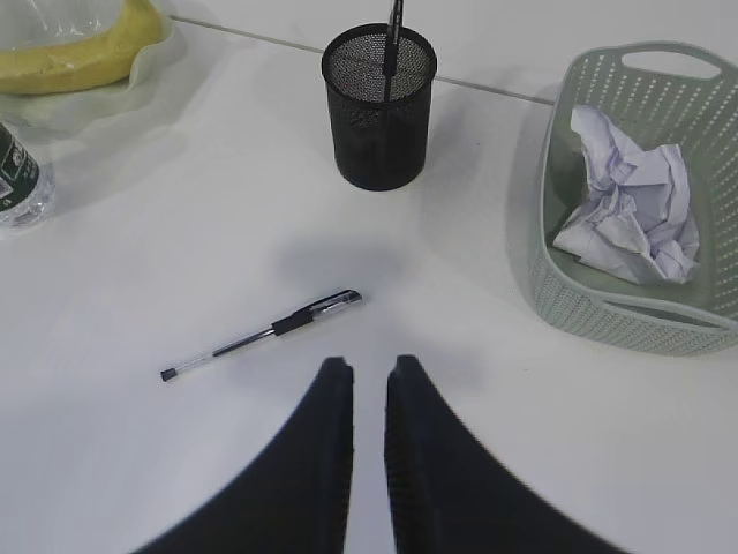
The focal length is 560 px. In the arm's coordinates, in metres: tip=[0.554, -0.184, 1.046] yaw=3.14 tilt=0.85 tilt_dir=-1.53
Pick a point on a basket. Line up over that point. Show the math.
Basket: at (690, 112)
Spot straight below the gripper: (379, 465)
Error right in the image ≈ 0.251 m
Error up in the image ≈ 0.258 m
Image right, in the arm's axes = (cos(yaw), sin(yaw)) = (cos(3.14), sin(3.14)) = (-1.000, 0.002)
Image up, in the arm's axes = (-sin(yaw), cos(yaw)) = (-0.002, -1.000)
Move = error right * image right + error up * image up = 0.251 * (-1.000, 0.002) + 0.258 * (-0.002, -1.000) = (-0.252, -0.257) m
Goal = tip + move = (0.554, -0.184) + (-0.252, -0.257) = (0.302, -0.441) m
Length of the move = sqrt((-0.252)^2 + (-0.257)^2) = 0.360 m
Already lined up (within 0.02 m)? 0.360 >= 0.02, so no
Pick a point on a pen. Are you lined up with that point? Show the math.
Pen: at (337, 302)
Spot straight below the gripper: (379, 465)
Error right in the image ≈ -0.030 m
Error up in the image ≈ 0.114 m
Image right, in the arm's axes = (cos(yaw), sin(yaw)) = (cos(3.14), sin(3.14)) = (-1.000, 0.002)
Image up, in the arm's axes = (-sin(yaw), cos(yaw)) = (-0.002, -1.000)
Move = error right * image right + error up * image up = -0.030 * (-1.000, 0.002) + 0.114 * (-0.002, -1.000) = (0.030, -0.114) m
Goal = tip + move = (0.554, -0.184) + (0.030, -0.114) = (0.584, -0.298) m
Length of the move = sqrt(0.030^2 + (-0.114)^2) = 0.118 m
Lined up (within 0.02 m)? 0.118 >= 0.02, so no
